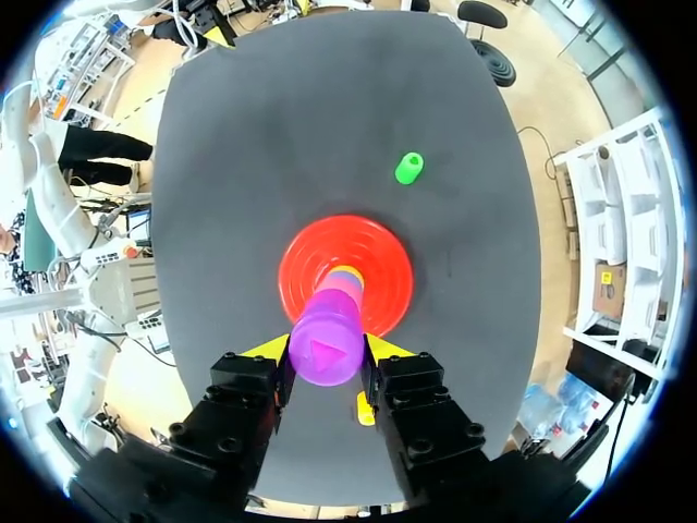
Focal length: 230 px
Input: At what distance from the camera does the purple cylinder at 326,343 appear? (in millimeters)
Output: approx. 98 millimeters
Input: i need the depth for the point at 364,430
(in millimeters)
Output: approx. 301 millimeters
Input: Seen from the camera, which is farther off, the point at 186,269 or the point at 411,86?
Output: the point at 186,269
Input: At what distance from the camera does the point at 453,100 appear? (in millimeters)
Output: approx. 270 millimeters
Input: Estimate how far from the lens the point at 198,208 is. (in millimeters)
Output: approx. 323 millimeters
